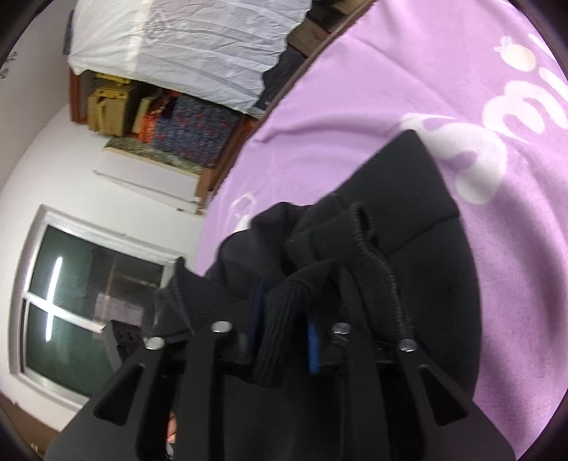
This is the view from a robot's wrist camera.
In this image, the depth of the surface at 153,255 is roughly 1.21 m.
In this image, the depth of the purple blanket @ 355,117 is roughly 0.14 m.
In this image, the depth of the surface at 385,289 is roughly 0.09 m.
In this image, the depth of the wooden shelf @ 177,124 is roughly 1.14 m.
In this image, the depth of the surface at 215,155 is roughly 1.38 m.
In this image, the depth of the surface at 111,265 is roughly 1.06 m.
